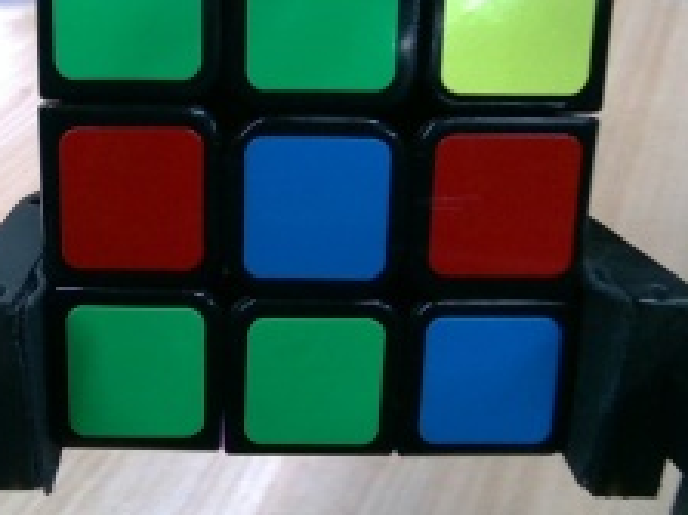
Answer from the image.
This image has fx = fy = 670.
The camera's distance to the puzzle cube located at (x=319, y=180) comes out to 7 centimetres.
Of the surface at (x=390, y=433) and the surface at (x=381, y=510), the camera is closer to the surface at (x=390, y=433).
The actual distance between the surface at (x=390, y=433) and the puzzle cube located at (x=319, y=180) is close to 3 centimetres.
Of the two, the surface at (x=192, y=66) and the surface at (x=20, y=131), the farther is the surface at (x=20, y=131).
